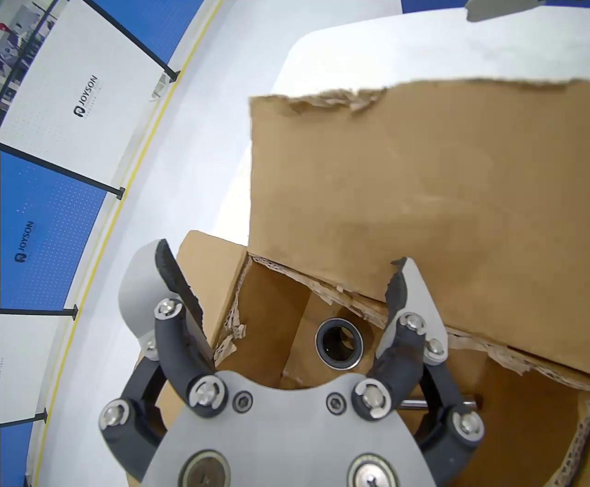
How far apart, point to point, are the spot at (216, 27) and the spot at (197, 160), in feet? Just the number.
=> 5.5
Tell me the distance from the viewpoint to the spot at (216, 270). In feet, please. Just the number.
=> 0.7
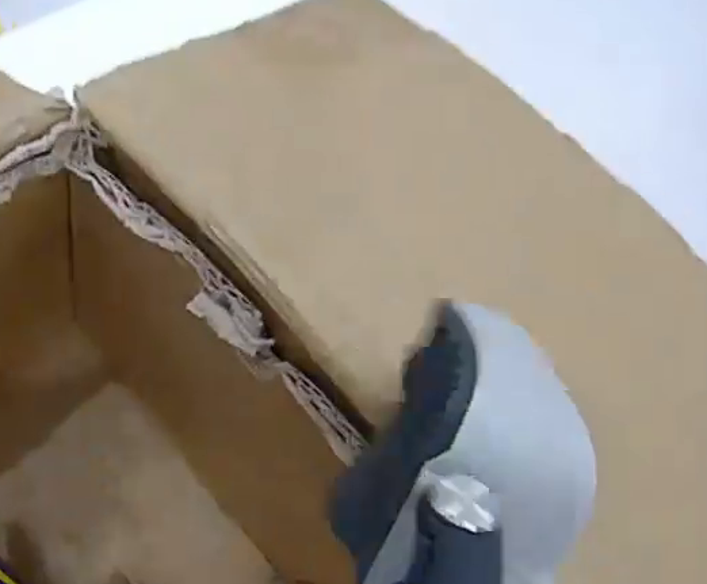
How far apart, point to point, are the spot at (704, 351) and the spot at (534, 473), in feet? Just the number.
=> 0.4
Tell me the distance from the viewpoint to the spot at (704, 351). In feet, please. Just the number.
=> 0.6
